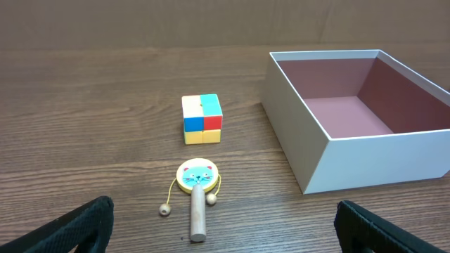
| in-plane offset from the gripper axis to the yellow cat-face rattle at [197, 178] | 3.1 centimetres to the left, 9.9 centimetres down |
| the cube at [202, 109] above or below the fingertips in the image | above |
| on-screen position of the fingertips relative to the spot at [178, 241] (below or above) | above |
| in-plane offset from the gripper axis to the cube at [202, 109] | 3.0 centimetres to the left, 3.8 centimetres down |
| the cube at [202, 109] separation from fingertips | 21.2 centimetres |
